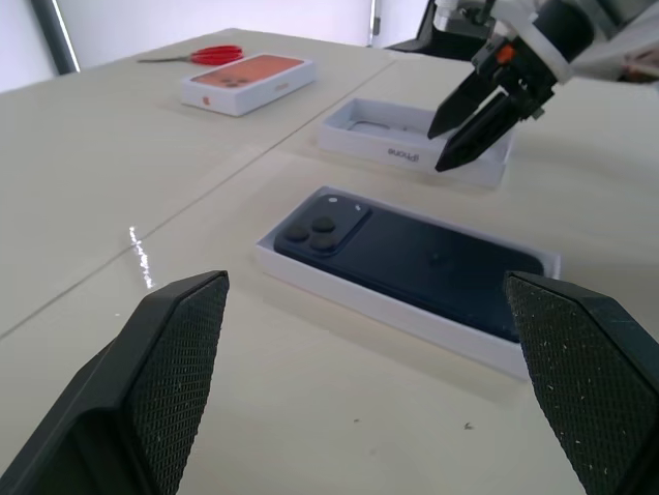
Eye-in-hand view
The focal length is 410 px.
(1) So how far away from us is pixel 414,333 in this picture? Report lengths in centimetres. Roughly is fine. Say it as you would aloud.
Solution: Twenty-two centimetres.
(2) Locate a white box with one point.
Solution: 307,271
